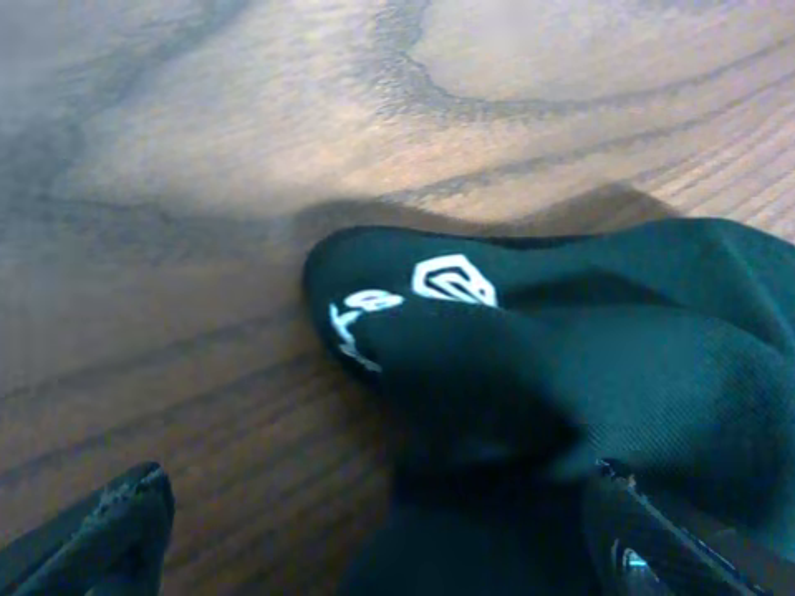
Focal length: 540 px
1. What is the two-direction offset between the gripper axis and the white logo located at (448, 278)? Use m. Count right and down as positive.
0.015, -0.026
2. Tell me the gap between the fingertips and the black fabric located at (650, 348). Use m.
0.059
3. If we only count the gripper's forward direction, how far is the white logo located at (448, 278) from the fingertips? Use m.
0.034
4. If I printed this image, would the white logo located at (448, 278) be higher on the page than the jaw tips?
yes
